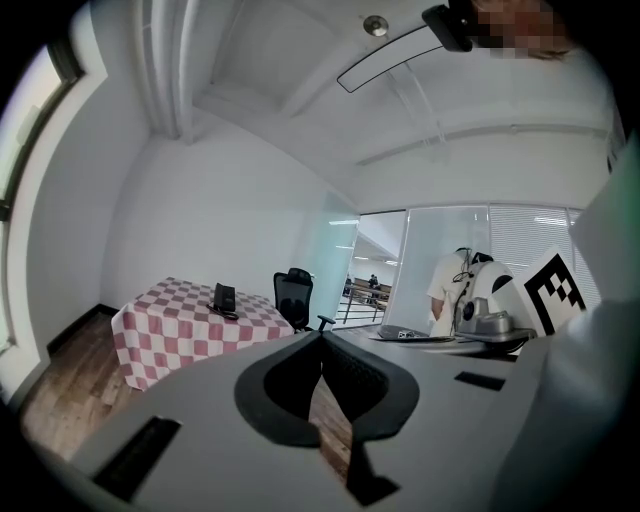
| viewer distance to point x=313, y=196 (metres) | 2.16 |
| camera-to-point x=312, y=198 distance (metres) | 2.16 |
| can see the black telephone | Y. |
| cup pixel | Not in the image. |
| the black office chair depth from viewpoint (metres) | 1.68 |
